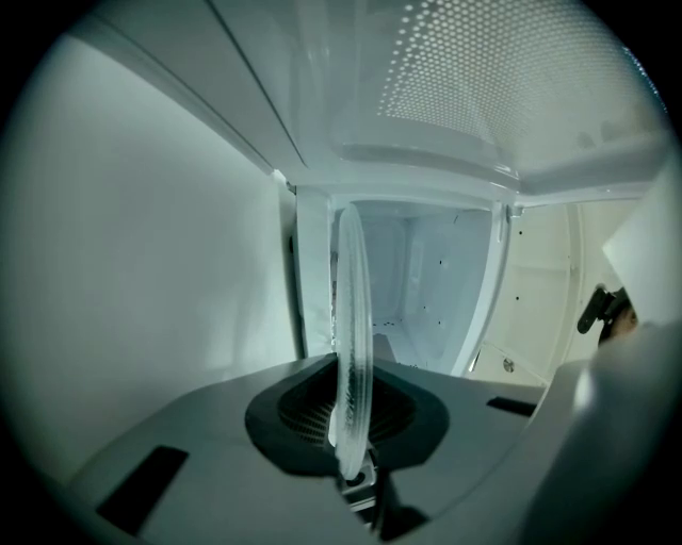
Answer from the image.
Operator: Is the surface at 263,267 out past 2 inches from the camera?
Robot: yep
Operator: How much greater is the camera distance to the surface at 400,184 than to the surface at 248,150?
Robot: 2 inches
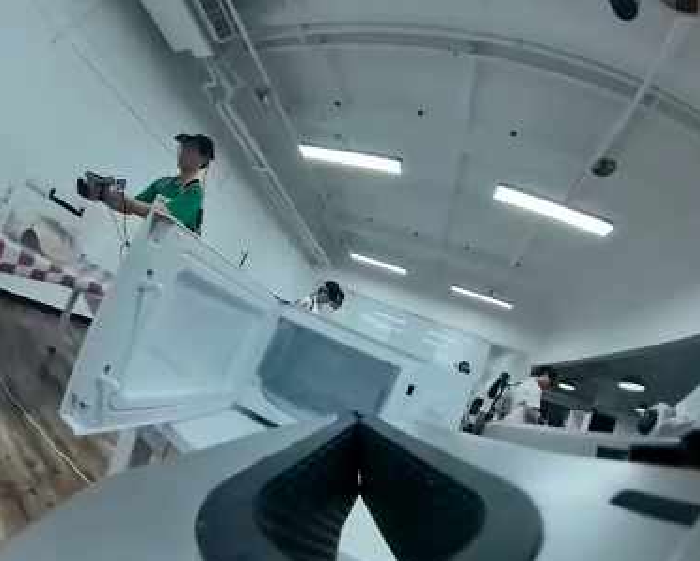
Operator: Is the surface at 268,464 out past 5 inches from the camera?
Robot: nope
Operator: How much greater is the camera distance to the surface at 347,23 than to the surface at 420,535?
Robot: 79 inches
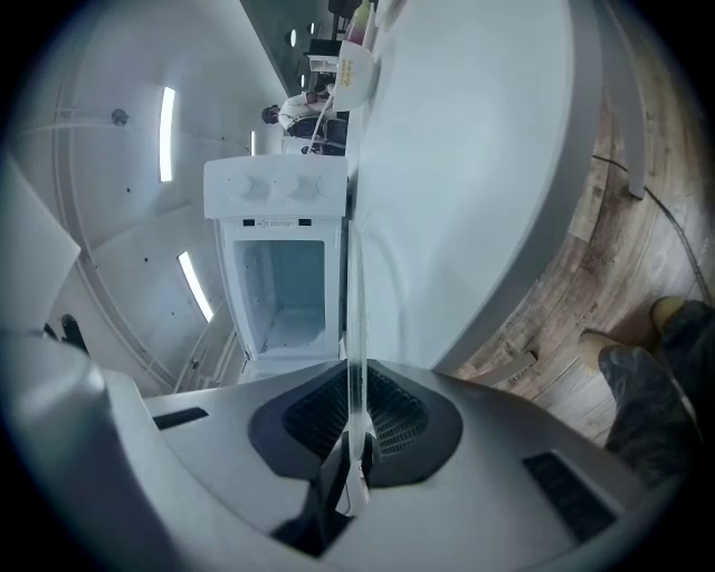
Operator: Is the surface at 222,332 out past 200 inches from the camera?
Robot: nope
